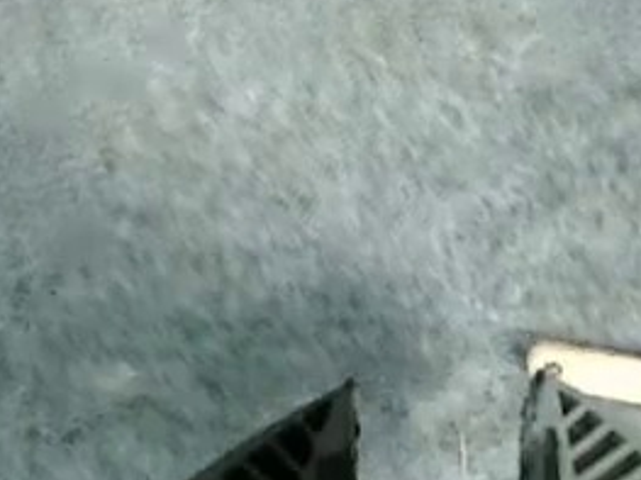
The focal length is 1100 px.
Prompt: Is point (23, 183) further back in the scene than point (559, 459)?
[A] No [B] Yes
Response: [B]

Prompt: Please tell me the depth of point (603, 64) as seen from the camera.
[A] 5.7 in [B] 12.1 in
Response: [A]

Prompt: Along the viewing direction, how far away is point (62, 193)?
[A] 6.6 in [B] 9.5 in [C] 4.5 in [D] 3.1 in
Response: [A]

Prompt: depth from camera for point (54, 144)
[A] 9.3 in [B] 6.6 in
Response: [B]

Prompt: How far is point (184, 154) from where the picture was taken?
[A] 32.8 in [B] 11.0 in [C] 6.4 in [D] 19.0 in
Response: [C]

